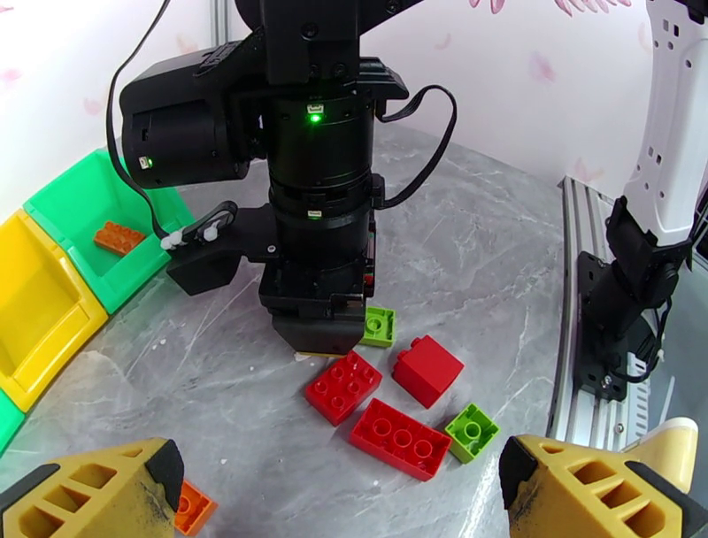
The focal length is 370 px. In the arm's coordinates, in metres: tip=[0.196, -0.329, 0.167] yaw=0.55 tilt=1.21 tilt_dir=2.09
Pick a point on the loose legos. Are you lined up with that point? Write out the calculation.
Loose legos: at (400, 435)
Going straight down, the gripper lands at: (327, 515)
Gap right in the image ~ 0.048 m
Gap up in the image ~ 0.054 m
Image right, in the arm's axes = (cos(yaw), sin(yaw)) = (cos(0.55), sin(0.55)) = (0.853, 0.523)
Image up, in the arm's axes = (-sin(yaw), cos(yaw)) = (-0.523, 0.853)
Move = gap right * image right + gap up * image up = 0.048 * (0.853, 0.523) + 0.054 * (-0.523, 0.853) = (0.013, 0.071) m
Target = tip + move = (0.196, -0.329) + (0.013, 0.071) = (0.209, -0.258) m
Length of the move = sqrt(0.013**2 + 0.071**2) = 0.072 m
Lined up (within 0.02 m)? 0.072 >= 0.02, so no
